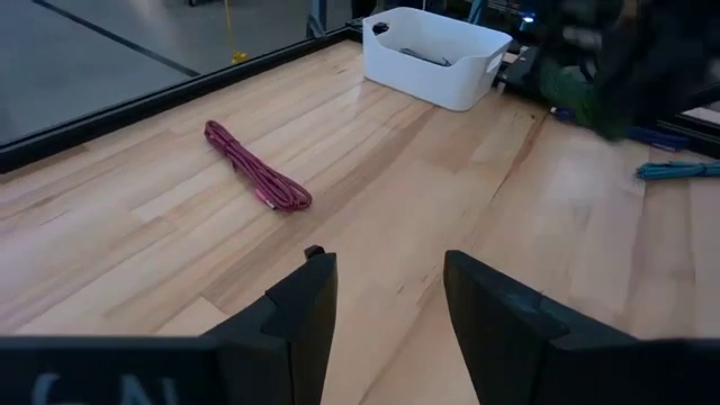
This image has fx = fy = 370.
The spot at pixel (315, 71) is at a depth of 57.9 cm.
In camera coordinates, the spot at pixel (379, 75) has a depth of 54.9 cm.
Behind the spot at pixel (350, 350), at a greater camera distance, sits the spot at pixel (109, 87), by 201.5 cm.
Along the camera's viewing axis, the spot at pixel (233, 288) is 26.5 cm out.
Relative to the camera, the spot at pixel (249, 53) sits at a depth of 274.1 cm.
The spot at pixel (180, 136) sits 41.2 cm from the camera.
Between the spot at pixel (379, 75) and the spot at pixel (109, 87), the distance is 240.2 cm.
